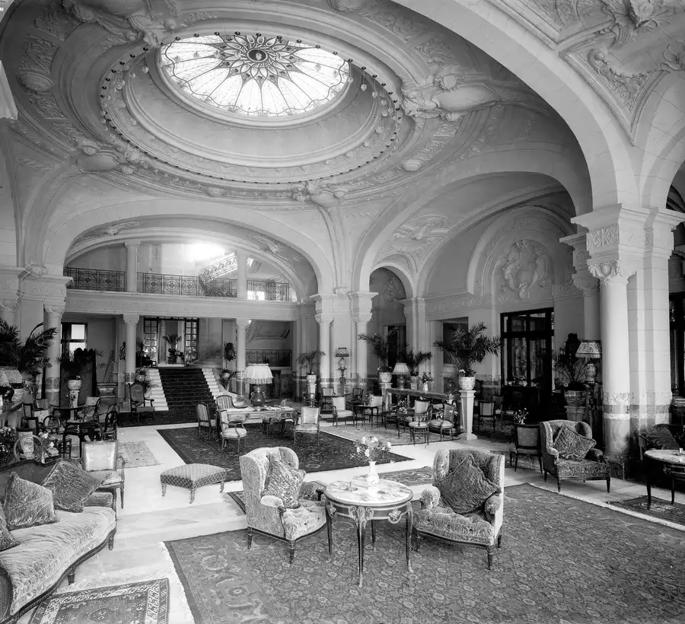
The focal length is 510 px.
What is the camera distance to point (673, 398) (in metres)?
7.84

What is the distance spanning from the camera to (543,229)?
13.6 m

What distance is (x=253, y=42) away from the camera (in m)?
8.90

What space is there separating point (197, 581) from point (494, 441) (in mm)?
7925

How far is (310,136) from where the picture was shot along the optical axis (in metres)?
11.7

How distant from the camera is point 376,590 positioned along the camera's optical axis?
12.8ft

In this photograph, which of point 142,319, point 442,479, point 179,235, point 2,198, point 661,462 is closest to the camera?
point 442,479

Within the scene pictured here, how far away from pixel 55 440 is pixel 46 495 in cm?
486

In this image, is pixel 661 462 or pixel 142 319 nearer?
pixel 661 462

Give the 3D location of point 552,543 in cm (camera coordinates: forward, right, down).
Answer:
(483, 199, 219)

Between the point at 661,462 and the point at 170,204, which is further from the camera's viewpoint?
the point at 170,204

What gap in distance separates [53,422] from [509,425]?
34.4ft

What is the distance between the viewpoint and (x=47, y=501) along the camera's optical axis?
4254 mm

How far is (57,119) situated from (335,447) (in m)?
7.92

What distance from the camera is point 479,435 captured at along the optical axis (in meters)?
11.5

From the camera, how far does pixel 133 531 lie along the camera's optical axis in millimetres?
5195

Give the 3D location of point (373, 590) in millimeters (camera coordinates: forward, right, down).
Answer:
(3900, 236, 2126)

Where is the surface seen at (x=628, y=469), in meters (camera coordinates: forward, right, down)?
(7.29, 4.08, 2.25)

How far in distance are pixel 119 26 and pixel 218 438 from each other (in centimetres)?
748

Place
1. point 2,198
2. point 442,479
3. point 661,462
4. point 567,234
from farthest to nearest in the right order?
1. point 567,234
2. point 2,198
3. point 661,462
4. point 442,479

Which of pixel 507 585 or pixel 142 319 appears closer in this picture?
pixel 507 585

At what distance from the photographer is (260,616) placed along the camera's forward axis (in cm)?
353

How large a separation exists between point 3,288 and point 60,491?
8402mm
